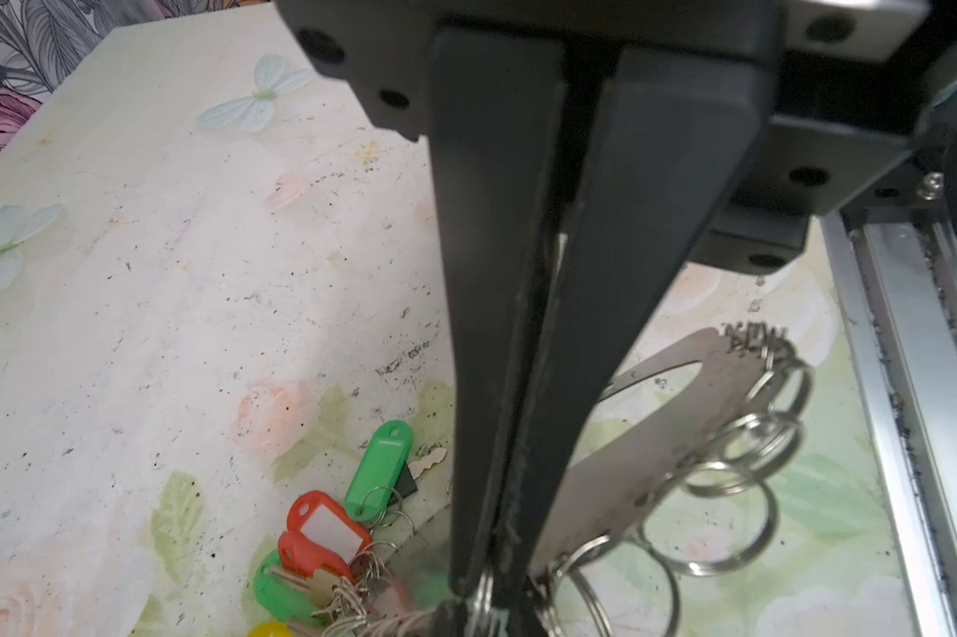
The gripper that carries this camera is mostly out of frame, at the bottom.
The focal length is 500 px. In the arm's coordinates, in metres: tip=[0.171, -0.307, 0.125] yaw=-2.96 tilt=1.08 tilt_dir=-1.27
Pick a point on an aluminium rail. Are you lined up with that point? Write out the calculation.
Aluminium rail: pixel (950, 454)
Where the gripper would land if it went straight down: (482, 633)
Gap right in the picture ≈ 0.162 m
Gap up in the picture ≈ 0.065 m
Picture right, in the arm's axes = (cos(yaw), sin(yaw)) = (cos(-2.96), sin(-2.96)) = (-0.984, -0.181)
Picture up, in the arm's axes = (-sin(yaw), cos(yaw)) = (0.181, -0.984)
Move = gap right × picture right + gap up × picture up = 0.162 × (-0.984, -0.181) + 0.065 × (0.181, -0.984) = (-0.148, -0.093) m
Target = tip + move = (0.171, -0.307) + (-0.148, -0.093) = (0.023, -0.400) m
Distance to move = √((-0.148)² + (-0.093)²) = 0.175 m
Lined up (within 0.02 m)? 0.175 ≥ 0.02, so no
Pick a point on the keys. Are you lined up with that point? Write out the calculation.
Keys: pixel (331, 540)
Where the gripper would land if it went straight down: (482, 633)
Gap right in the picture ≈ -0.083 m
Gap up in the picture ≈ 0.044 m
Picture right, in the arm's axes = (cos(yaw), sin(yaw)) = (cos(-2.96), sin(-2.96)) = (-0.984, -0.181)
Picture up, in the arm's axes = (-sin(yaw), cos(yaw)) = (0.181, -0.984)
Move = gap right × picture right + gap up × picture up = -0.083 × (-0.984, -0.181) + 0.044 × (0.181, -0.984) = (0.090, -0.028) m
Target = tip + move = (0.171, -0.307) + (0.090, -0.028) = (0.261, -0.335) m
Distance to move = √(0.090² + (-0.028)²) = 0.094 m
Lined up (within 0.02 m)? 0.094 ≥ 0.02, so no
